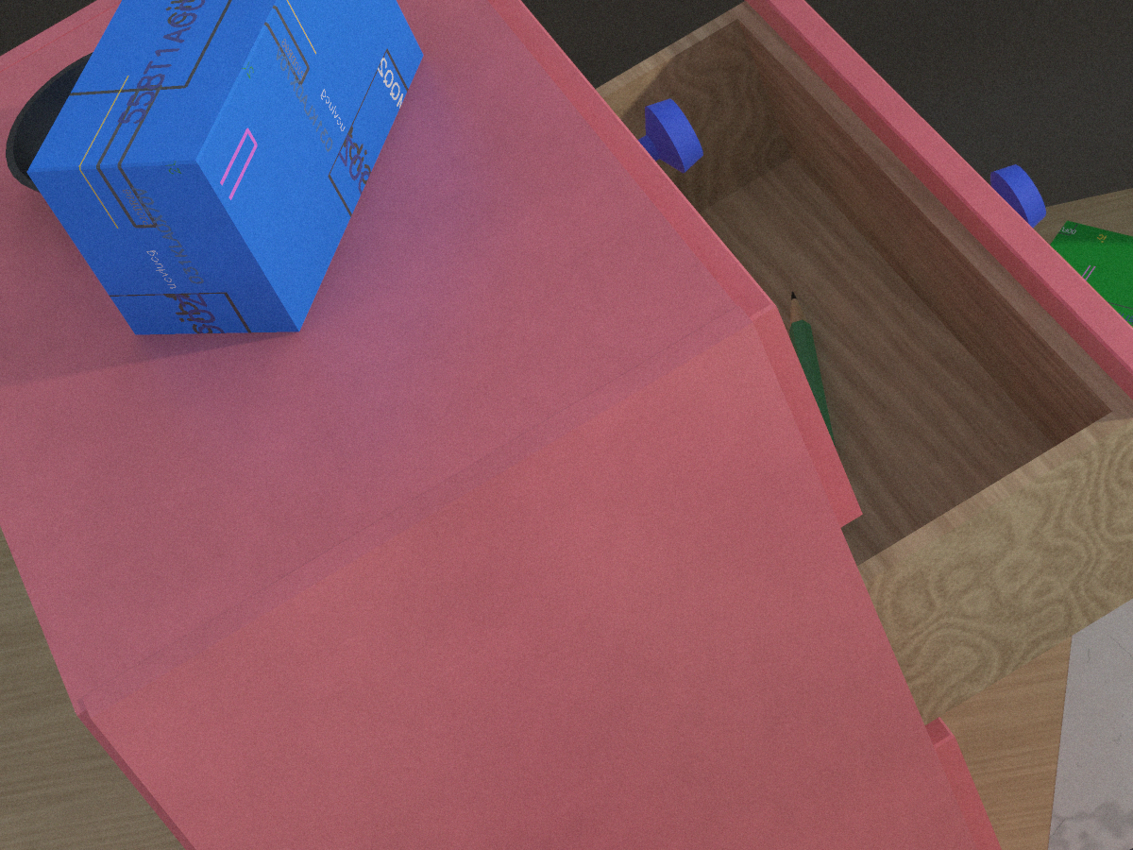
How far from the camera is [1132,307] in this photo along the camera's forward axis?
130.9 centimetres

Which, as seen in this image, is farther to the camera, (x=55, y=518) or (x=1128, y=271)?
(x=1128, y=271)

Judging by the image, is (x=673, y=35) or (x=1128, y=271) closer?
(x=1128, y=271)

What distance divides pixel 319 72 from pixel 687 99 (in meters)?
0.306

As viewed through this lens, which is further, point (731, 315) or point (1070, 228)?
point (1070, 228)

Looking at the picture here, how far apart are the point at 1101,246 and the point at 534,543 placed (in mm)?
611

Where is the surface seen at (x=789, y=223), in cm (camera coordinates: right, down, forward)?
(9.7, -8.8, 116.6)

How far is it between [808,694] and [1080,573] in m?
0.119

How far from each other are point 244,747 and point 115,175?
181 mm

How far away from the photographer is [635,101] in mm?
1140

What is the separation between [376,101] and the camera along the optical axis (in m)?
0.910

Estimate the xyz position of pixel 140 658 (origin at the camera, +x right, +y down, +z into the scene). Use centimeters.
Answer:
(-12.7, 6.9, 79.3)

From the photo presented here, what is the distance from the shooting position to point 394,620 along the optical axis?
809mm

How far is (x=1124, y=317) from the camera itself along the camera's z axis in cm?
130.6

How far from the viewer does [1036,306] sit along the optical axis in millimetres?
969

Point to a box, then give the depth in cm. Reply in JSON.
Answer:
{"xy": [224, 153], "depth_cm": 82.5}

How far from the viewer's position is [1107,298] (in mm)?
1318

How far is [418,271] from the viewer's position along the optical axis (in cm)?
86.6
